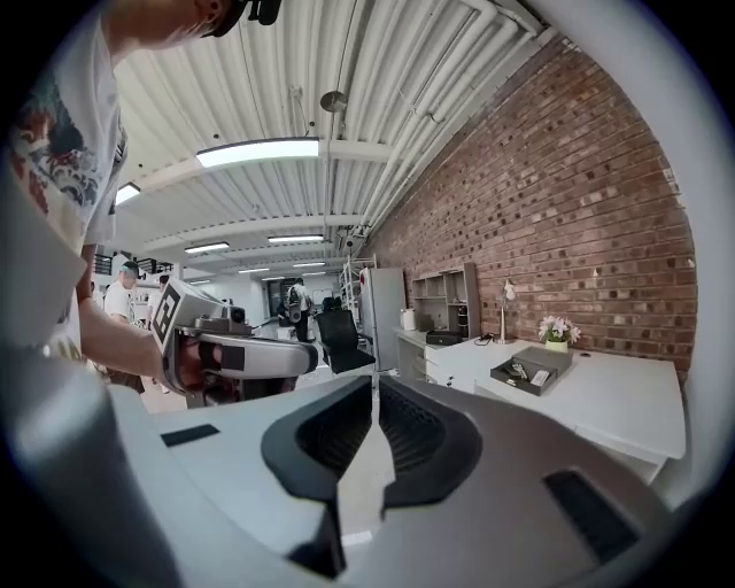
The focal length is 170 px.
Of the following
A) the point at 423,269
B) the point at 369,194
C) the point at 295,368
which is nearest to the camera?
the point at 295,368

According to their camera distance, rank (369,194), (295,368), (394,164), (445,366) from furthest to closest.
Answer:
(369,194), (394,164), (445,366), (295,368)

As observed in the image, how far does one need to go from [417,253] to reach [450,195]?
2.870ft

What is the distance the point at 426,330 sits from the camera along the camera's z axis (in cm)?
169.2

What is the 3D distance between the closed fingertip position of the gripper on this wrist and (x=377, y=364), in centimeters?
246.1

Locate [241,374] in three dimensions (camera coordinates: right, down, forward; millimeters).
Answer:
(-108, 68, 115)

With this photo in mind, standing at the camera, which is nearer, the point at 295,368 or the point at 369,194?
the point at 295,368

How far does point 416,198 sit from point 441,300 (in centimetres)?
134.5

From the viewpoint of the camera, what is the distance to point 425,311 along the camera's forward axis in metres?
2.077

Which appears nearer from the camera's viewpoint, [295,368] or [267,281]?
[295,368]

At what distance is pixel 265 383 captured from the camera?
14.8 centimetres

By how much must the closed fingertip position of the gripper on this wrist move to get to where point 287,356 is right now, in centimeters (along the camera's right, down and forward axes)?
(-6.1, -0.2, 1.8)

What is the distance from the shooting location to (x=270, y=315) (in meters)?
4.516

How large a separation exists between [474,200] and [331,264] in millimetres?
3923

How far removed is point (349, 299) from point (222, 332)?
391.6 centimetres

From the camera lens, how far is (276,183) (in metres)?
2.167

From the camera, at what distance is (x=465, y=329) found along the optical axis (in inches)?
51.23

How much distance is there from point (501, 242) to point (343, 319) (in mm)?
1873

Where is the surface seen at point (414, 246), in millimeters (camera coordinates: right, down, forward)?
(554, -624, 2290)

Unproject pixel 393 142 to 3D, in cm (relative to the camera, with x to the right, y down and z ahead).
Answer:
(24.2, -180.3, 171.5)

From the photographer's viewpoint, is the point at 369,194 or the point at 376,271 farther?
the point at 369,194

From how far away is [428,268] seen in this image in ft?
6.587

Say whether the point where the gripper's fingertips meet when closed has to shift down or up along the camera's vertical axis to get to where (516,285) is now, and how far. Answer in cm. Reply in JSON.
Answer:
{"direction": "up", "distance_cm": 9.9}

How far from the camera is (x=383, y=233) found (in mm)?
3392

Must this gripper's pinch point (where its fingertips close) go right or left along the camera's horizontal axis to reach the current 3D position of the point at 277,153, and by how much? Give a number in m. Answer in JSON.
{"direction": "left", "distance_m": 0.886}

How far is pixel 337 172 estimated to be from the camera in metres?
2.194

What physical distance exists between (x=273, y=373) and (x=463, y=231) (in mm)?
1666
